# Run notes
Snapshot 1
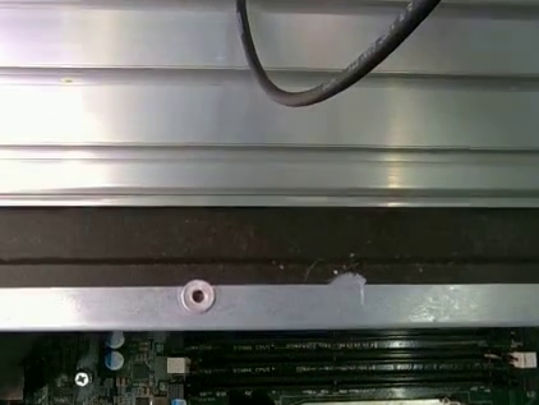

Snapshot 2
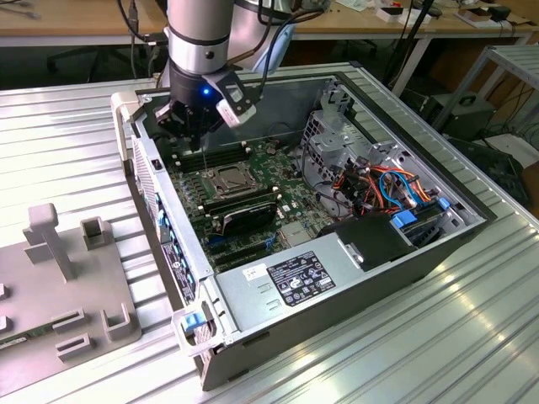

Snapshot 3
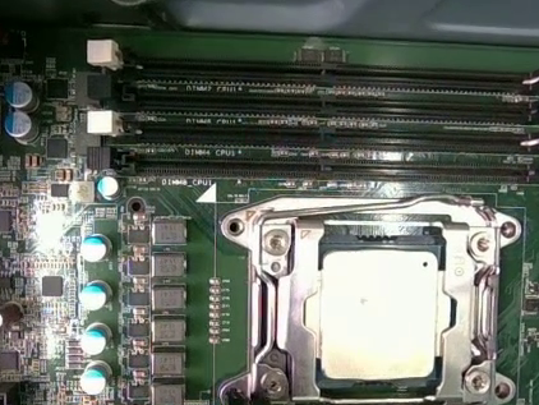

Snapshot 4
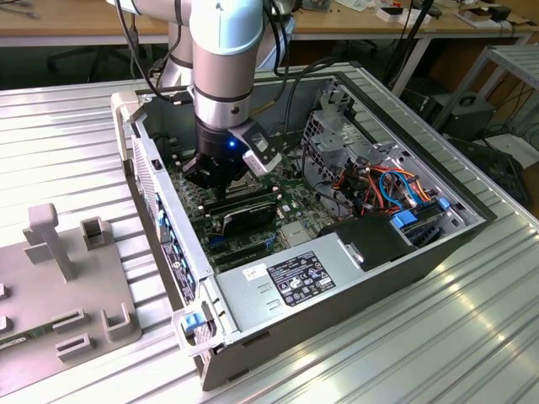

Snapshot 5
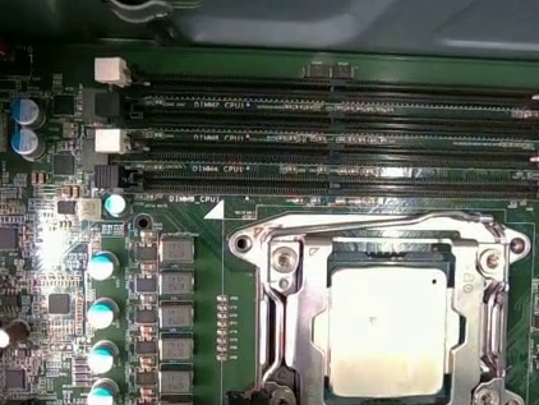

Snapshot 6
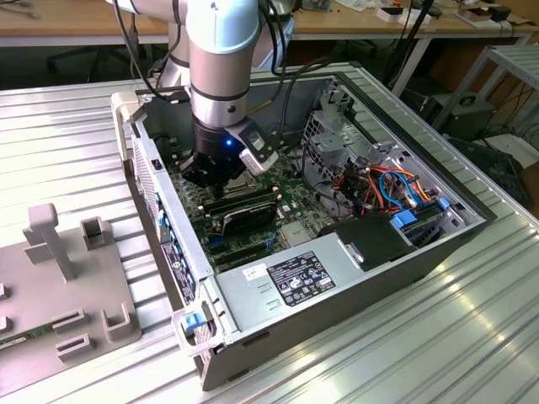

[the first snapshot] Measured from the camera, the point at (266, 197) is 26.5 cm away.
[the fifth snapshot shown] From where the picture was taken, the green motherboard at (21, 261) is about 15.5 cm away.
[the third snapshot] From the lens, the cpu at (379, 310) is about 16.8 cm away.
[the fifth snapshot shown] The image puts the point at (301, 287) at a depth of 16.3 cm.
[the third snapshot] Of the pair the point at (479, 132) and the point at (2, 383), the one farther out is the point at (479, 132).
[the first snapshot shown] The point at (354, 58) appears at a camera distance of 28.0 cm.
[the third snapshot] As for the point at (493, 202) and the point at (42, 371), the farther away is the point at (493, 202).
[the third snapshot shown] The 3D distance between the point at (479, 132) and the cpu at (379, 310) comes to 7.1 cm.
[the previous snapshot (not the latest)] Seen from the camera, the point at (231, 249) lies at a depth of 16.6 cm.
